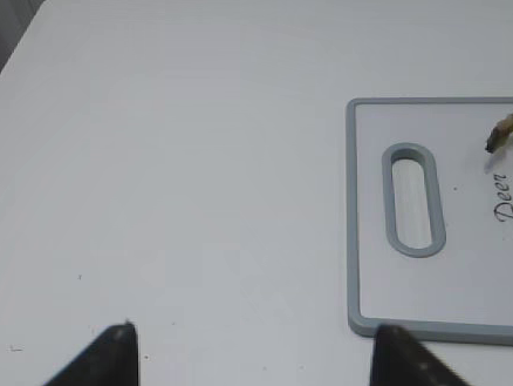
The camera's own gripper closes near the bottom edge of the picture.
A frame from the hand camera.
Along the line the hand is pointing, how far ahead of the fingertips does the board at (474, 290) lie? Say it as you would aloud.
twenty-three centimetres

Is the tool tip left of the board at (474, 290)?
yes

